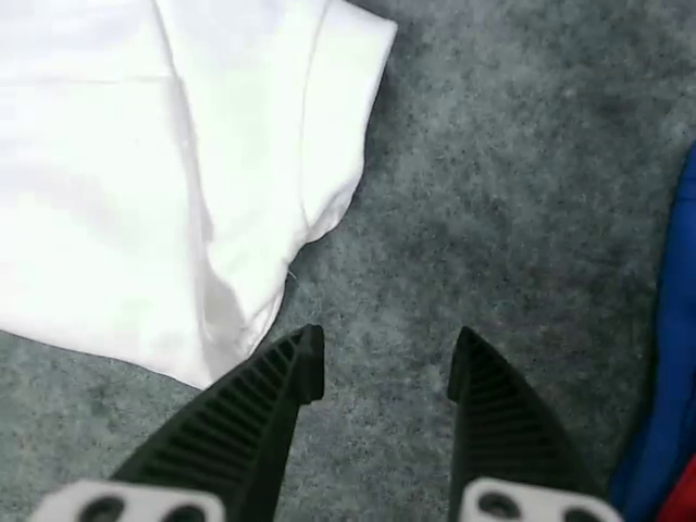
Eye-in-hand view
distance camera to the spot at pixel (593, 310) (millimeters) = 174
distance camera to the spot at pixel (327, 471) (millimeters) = 178
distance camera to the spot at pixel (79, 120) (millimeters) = 148
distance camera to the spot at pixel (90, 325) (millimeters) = 161
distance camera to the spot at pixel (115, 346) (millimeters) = 163
